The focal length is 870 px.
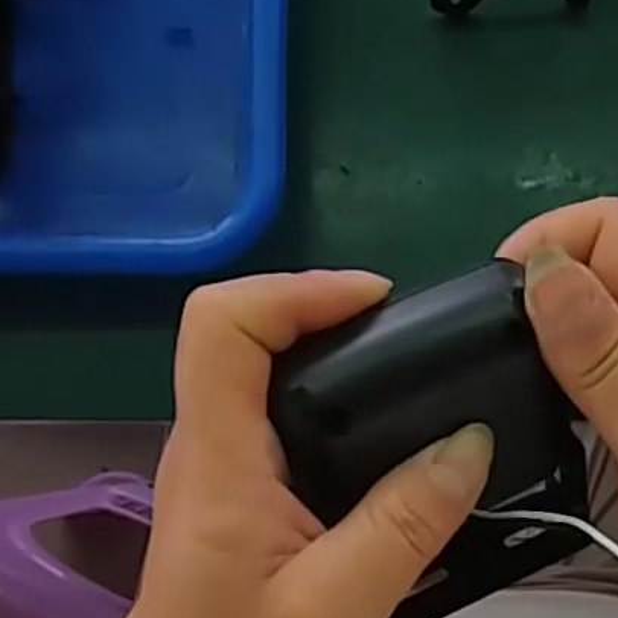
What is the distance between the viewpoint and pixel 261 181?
0.893ft

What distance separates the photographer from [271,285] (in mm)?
198

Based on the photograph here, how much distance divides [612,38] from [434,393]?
0.539ft

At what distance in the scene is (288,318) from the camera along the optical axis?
19.7cm

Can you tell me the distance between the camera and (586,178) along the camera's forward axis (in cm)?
28.1

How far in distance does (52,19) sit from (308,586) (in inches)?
8.86

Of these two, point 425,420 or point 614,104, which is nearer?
point 425,420

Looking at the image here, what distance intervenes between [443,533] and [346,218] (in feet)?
0.43

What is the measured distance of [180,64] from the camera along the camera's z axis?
1.022ft

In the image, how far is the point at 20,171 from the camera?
0.31 m

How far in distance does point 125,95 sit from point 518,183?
0.13 metres

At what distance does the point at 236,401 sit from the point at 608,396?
8.3 cm

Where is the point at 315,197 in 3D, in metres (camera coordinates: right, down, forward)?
(0.003, -0.036, 0.296)

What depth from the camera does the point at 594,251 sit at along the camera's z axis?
20.7cm

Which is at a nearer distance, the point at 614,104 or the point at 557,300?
the point at 557,300

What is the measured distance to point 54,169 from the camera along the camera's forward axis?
12.00 inches

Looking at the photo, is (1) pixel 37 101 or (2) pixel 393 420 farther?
(1) pixel 37 101

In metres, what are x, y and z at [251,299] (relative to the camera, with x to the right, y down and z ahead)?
(-0.012, -0.002, 0.194)

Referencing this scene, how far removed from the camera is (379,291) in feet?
0.67

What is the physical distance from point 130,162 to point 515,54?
0.13m

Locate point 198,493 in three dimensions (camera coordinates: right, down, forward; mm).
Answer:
(-23, 40, 185)
